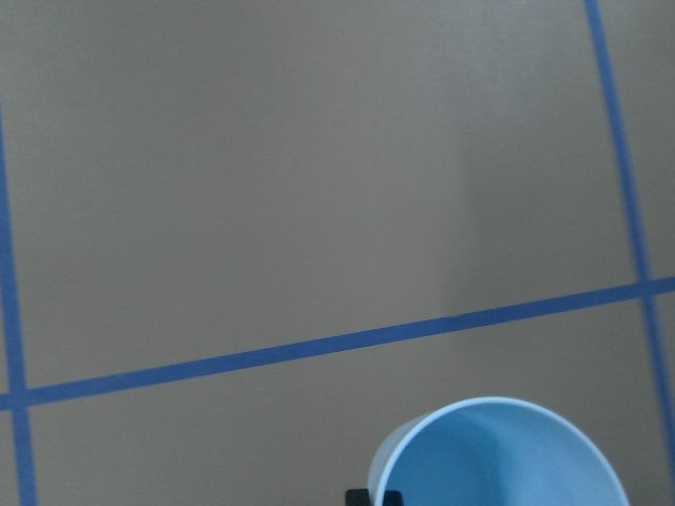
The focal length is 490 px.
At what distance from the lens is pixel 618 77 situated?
1.088ft

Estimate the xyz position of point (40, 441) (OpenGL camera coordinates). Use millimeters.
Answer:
(-172, -108, -282)

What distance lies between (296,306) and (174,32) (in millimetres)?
189

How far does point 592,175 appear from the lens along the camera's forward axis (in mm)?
324

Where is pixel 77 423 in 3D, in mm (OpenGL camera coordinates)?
(-152, -98, -285)

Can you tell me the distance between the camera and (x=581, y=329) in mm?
315

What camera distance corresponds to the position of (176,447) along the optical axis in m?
0.288

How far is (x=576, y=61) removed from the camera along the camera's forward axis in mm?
330

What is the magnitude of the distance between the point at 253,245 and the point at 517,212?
6.71 inches

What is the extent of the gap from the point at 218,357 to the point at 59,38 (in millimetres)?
221

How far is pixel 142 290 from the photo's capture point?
0.294 m

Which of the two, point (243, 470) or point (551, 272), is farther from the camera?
point (551, 272)

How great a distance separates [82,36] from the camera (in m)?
0.303

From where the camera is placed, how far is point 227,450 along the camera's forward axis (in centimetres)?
29.1

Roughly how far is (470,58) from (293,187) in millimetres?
146

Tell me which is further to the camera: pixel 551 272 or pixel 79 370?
pixel 551 272

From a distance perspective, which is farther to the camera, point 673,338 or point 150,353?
point 673,338

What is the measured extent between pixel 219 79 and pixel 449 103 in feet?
0.487

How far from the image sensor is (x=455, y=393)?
0.306 m

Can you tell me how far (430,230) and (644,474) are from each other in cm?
20.8

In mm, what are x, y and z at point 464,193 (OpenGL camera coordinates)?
(82, 40, -316)
